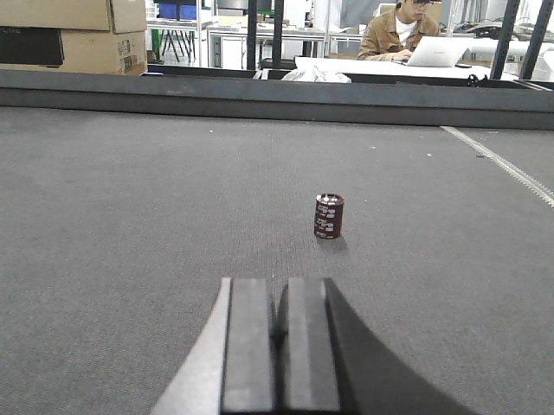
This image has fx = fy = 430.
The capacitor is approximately 1.1in in width.
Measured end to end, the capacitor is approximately 1.9in.
